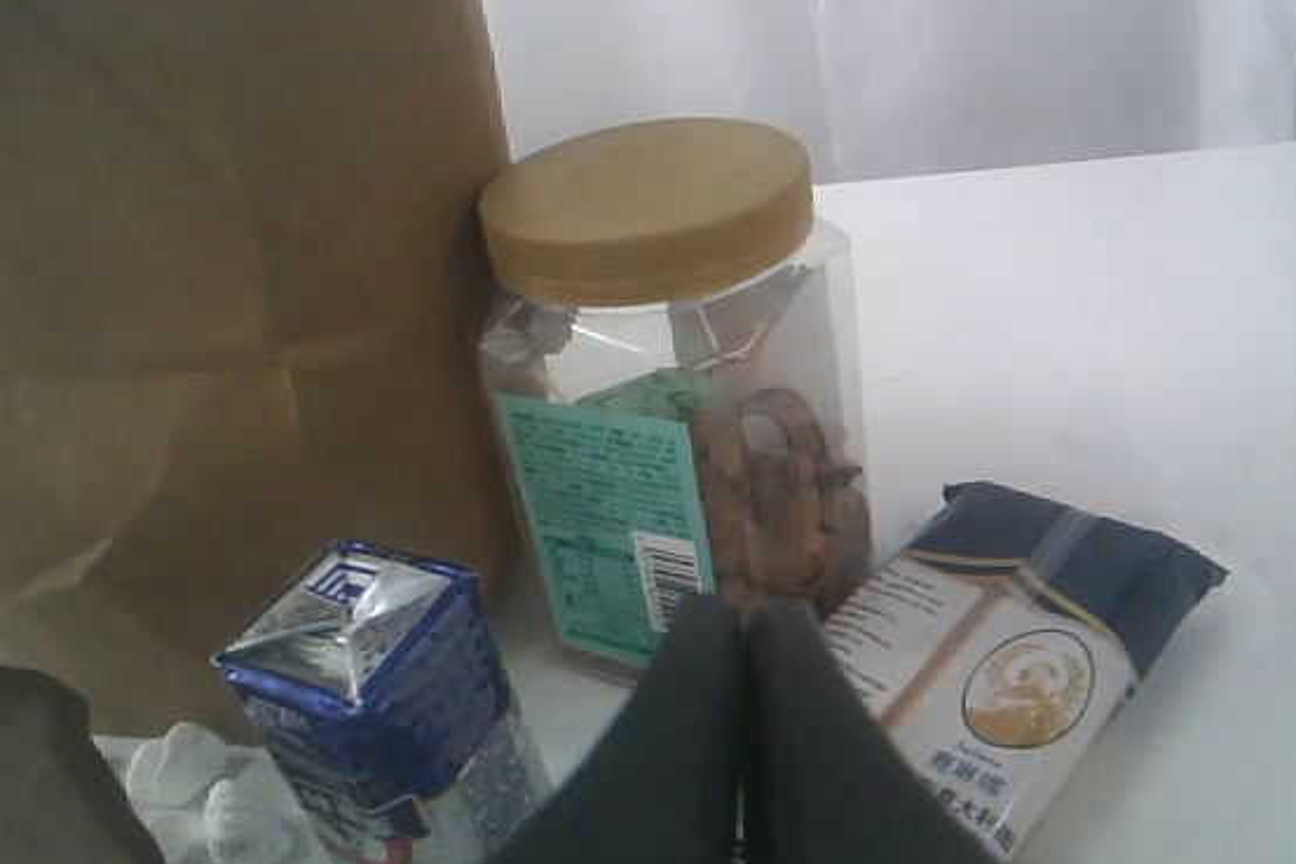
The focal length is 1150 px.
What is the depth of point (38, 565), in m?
0.363
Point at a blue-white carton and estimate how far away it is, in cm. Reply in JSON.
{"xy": [373, 722], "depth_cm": 25.7}
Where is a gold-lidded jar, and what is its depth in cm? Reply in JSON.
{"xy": [666, 394], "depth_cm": 32.2}
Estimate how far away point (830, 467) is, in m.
0.380
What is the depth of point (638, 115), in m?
0.833
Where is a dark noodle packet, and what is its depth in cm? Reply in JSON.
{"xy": [1018, 647], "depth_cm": 34.4}
